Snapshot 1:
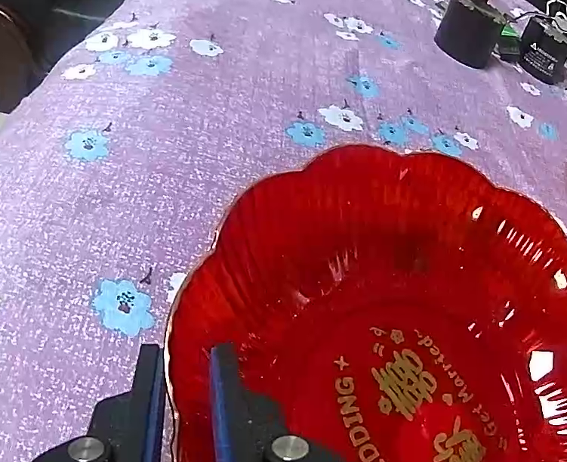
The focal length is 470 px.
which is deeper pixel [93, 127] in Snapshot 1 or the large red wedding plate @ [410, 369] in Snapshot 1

That's pixel [93, 127] in Snapshot 1.

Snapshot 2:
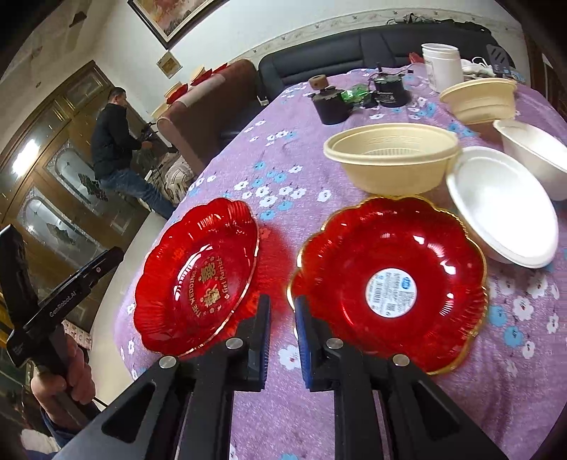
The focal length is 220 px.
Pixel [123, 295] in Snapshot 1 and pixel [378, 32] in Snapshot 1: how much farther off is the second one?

Approximately 0.218 metres.

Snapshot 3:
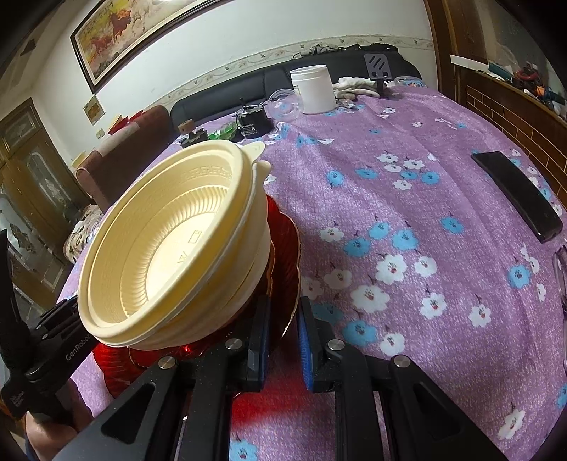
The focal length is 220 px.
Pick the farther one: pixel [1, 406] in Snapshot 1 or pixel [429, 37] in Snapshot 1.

Farther: pixel [429, 37] in Snapshot 1

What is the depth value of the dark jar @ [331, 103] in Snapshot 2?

It's 0.317 metres away.

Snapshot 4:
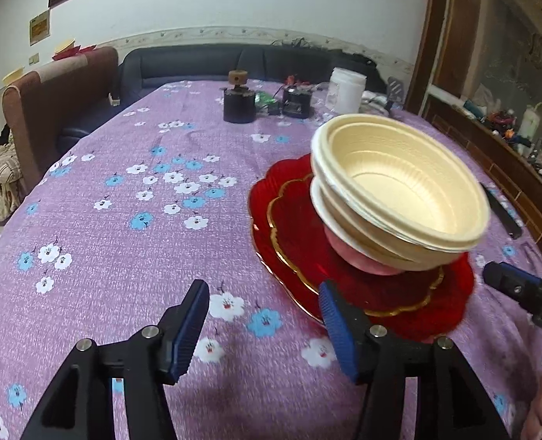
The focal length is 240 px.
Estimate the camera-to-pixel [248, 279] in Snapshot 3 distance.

Its depth is about 0.102 metres.

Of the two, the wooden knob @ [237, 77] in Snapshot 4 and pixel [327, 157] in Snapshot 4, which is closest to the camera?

Pixel [327, 157] in Snapshot 4, it seems.

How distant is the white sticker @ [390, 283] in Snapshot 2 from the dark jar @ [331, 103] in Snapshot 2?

approx 0.320 metres

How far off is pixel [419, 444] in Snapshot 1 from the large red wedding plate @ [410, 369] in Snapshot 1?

Approximately 0.031 metres.

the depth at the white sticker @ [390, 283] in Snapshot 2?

I'd estimate 0.167 metres.

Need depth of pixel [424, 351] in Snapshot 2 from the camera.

Close to 0.119 metres.

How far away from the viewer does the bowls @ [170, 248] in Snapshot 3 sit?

It's 0.163 metres away.

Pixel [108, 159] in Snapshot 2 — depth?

1.196 metres, roughly.

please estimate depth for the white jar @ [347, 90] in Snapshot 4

Looks like 0.474 metres.

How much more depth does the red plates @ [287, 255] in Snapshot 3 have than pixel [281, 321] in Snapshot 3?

About 0.021 metres.

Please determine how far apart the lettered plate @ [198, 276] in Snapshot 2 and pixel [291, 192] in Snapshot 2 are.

I get 0.170 metres.

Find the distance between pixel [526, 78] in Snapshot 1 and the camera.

0.431 metres from the camera.

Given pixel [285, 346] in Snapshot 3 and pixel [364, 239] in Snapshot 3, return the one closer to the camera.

Pixel [285, 346] in Snapshot 3, I think.

